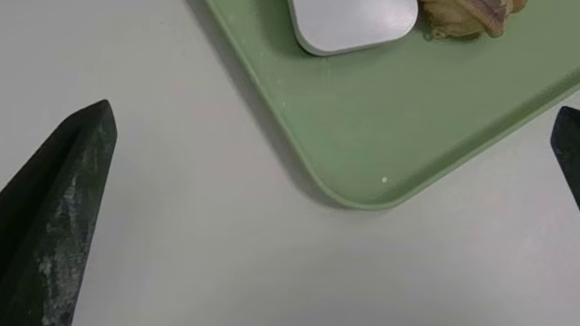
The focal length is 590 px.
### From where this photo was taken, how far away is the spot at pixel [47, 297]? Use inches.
3.4 inches

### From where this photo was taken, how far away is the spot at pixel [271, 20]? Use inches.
11.8 inches

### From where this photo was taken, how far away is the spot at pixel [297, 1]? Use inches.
11.0 inches

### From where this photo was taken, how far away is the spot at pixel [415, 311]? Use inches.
11.8 inches

